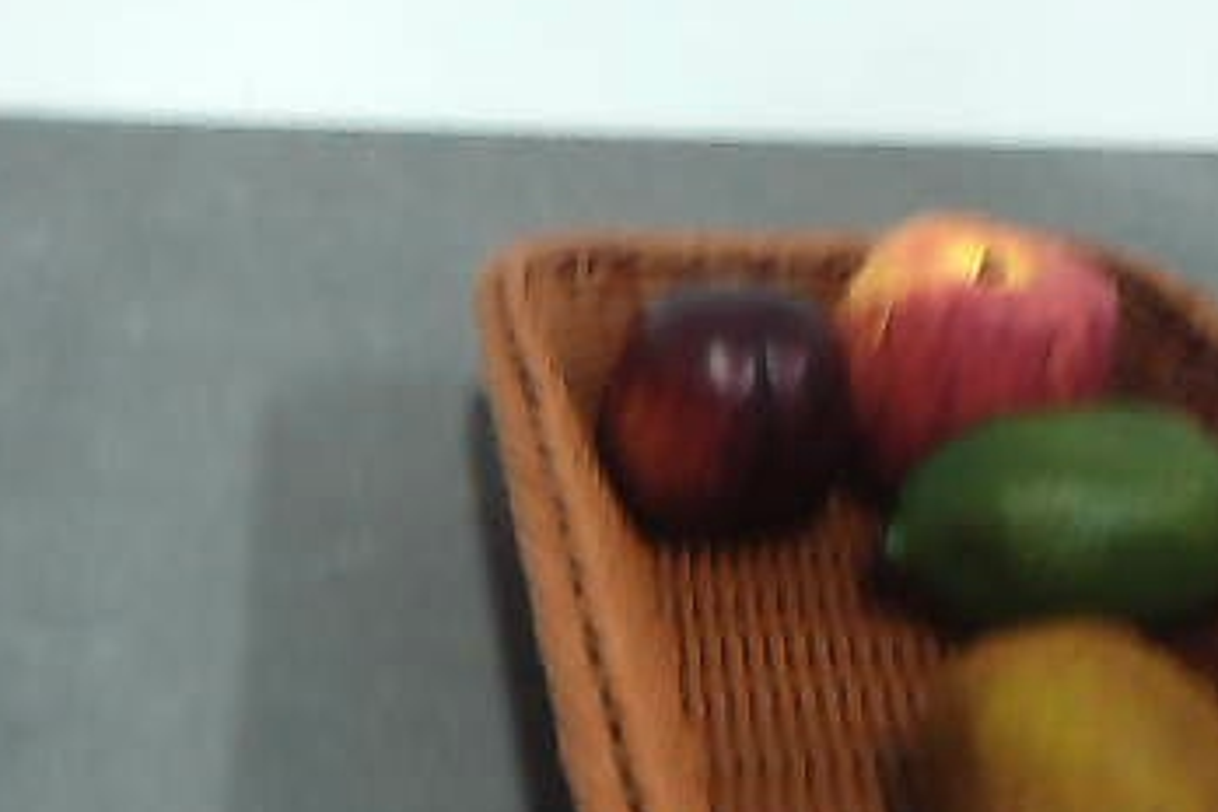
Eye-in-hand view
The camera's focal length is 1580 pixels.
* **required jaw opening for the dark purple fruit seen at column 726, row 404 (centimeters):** 6
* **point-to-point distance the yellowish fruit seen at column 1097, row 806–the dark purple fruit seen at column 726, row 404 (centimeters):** 15
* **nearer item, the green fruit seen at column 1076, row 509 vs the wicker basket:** wicker basket
